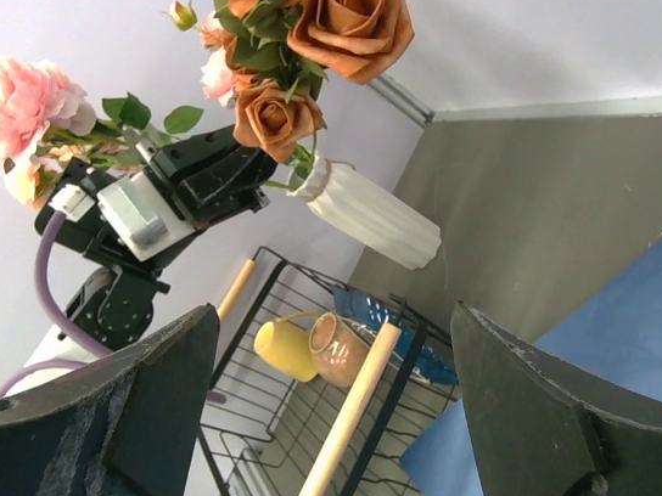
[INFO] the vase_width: 3.2 in.
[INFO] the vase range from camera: 25.6 in.
